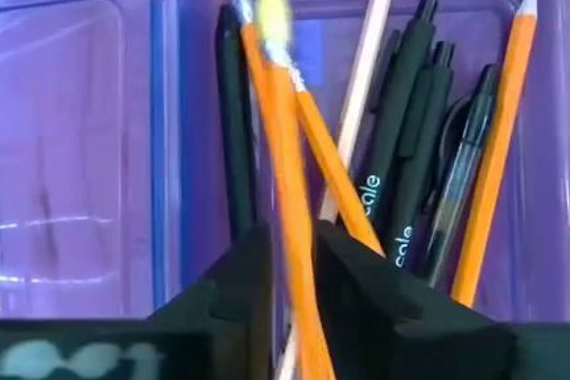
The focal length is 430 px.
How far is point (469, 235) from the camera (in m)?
0.140
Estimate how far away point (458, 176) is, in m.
0.141
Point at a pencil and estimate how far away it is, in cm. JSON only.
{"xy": [519, 49], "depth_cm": 14.0}
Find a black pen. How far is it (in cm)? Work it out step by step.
Location: (428, 102)
Opposite edges: (397, 148), (433, 156)
Apparent span = √((433 - 397)² + (156 - 148)²) = 37 px
True span ≈ 1.2 cm
Distance from the camera = focal length × true span / apparent span = 430 × 1.2 / 37 = 13.9 cm
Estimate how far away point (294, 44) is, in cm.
15.5
